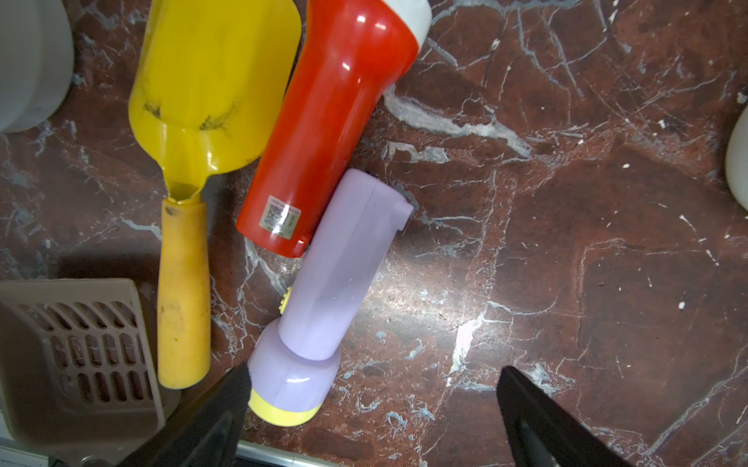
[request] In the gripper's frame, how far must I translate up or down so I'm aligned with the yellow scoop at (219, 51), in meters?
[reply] up by 0.102 meters
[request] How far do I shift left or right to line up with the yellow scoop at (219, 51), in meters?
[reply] left by 0.067 meters
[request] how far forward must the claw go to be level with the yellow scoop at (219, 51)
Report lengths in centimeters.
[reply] 7.3 centimeters
